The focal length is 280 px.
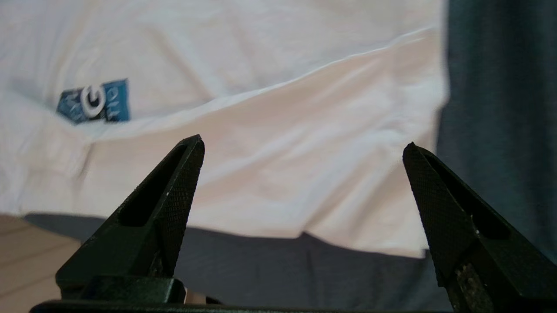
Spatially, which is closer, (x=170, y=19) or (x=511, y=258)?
(x=511, y=258)

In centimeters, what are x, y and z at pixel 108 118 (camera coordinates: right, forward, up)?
(-22.9, 36.4, 5.1)

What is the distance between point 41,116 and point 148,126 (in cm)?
21.4

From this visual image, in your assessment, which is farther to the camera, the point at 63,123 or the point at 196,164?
the point at 63,123

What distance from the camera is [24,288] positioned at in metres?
1.220

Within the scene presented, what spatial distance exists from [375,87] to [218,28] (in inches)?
6.89

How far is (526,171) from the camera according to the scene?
0.193 metres

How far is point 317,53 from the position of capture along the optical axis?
255 mm

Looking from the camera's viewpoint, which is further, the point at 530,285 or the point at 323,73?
the point at 323,73

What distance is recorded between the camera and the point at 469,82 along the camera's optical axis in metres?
0.199

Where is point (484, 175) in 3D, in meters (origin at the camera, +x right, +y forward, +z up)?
(0.147, 0.198, -0.013)

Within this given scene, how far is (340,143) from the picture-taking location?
246 mm

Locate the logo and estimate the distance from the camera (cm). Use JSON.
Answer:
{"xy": [93, 100], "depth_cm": 37.5}

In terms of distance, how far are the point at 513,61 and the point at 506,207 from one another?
0.338 ft

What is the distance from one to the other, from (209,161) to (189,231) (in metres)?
0.092

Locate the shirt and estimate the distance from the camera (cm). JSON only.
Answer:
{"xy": [260, 143], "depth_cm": 27.5}

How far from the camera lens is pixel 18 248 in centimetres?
118.9

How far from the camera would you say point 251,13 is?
277 mm

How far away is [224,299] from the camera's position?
32.7 centimetres
